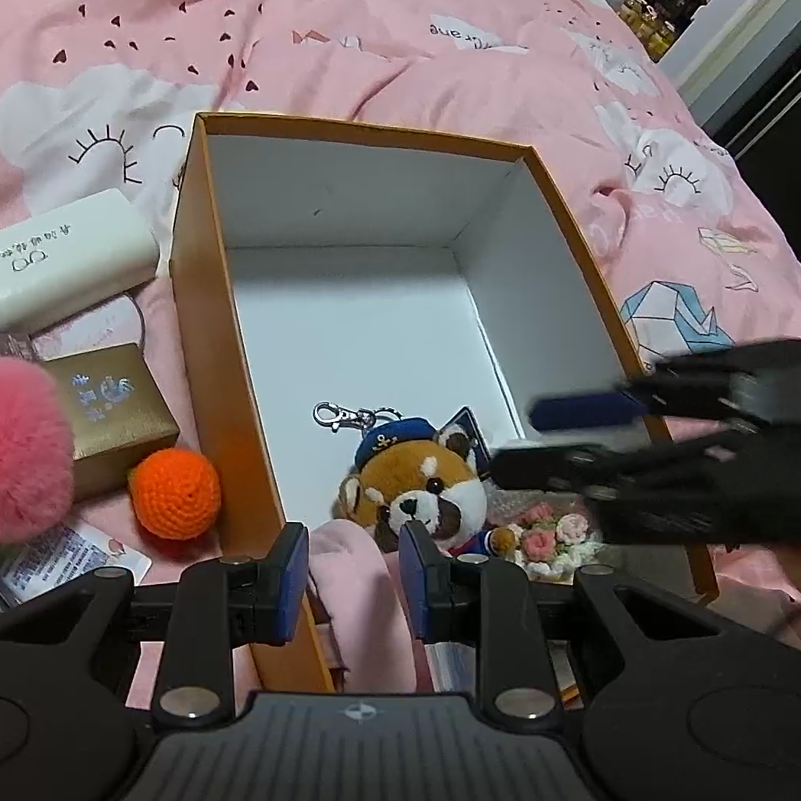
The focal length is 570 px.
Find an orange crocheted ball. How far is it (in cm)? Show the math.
Pixel: (175, 484)
Endpoints: (165, 449), (187, 539)
Size in pixels = sqrt((187 - 165)^2 + (539 - 449)^2) = 93 px
Real size: about 4.2 cm
Distance = focal length * real size / size in pixels = 570 * 4.2 / 93 = 25.7 cm
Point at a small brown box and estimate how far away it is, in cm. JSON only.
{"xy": [116, 409], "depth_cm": 25.1}
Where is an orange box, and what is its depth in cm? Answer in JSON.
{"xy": [349, 264], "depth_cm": 38.9}
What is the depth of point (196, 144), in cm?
24.7
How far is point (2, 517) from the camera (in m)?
0.197
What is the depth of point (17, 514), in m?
0.201
